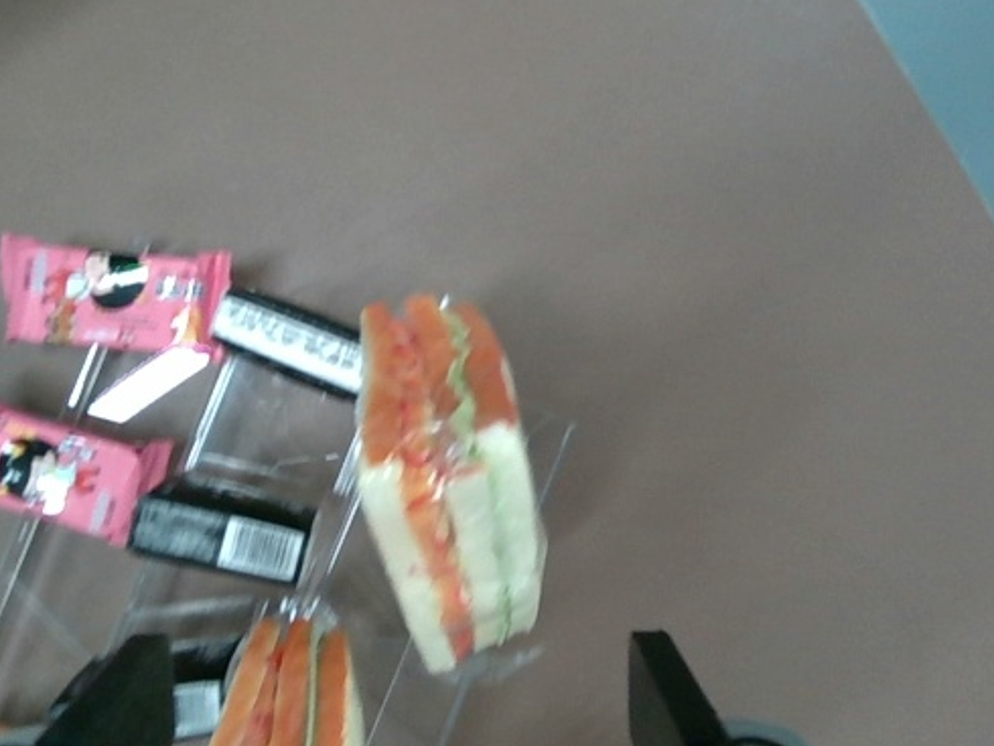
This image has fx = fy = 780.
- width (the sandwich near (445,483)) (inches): 2.0
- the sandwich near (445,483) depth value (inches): 8.9
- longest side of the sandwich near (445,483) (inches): 5.7
